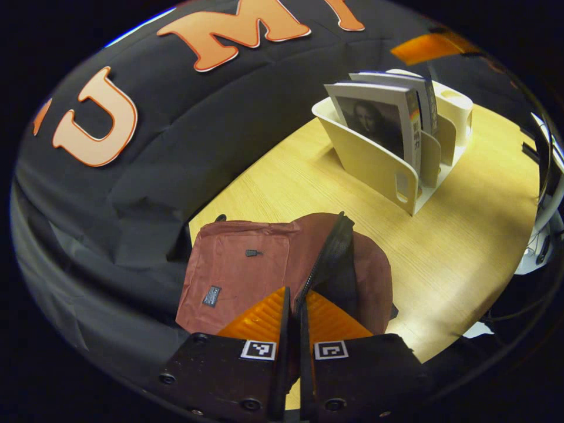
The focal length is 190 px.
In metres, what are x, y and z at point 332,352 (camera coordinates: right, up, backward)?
(0.020, -0.065, -0.054)

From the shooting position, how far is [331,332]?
7.5 centimetres

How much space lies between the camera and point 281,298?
0.387 feet

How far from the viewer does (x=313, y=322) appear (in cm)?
8.7

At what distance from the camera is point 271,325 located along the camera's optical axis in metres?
0.084

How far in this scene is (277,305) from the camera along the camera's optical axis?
0.109 metres

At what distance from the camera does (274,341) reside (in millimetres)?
70

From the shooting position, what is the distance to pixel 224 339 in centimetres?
6.4

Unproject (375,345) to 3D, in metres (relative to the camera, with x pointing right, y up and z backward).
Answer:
(0.039, -0.065, -0.053)

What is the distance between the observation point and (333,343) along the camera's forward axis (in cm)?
6.0

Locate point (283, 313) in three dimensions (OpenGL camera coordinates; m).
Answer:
(0.000, -0.069, -0.098)

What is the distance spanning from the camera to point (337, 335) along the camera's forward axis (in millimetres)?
73
